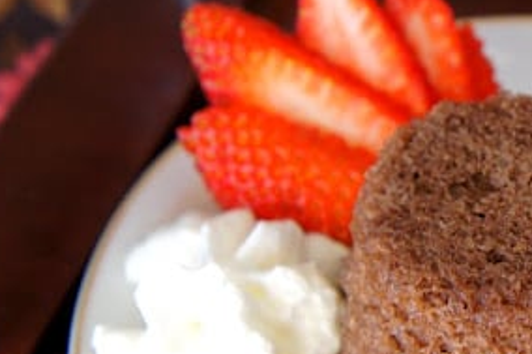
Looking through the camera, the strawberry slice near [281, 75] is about 0.334 metres away.
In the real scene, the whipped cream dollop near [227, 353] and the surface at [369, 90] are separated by 0.057 metres, point to point.
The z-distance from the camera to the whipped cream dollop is 0.303 metres.
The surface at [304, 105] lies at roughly 0.334 metres from the camera.
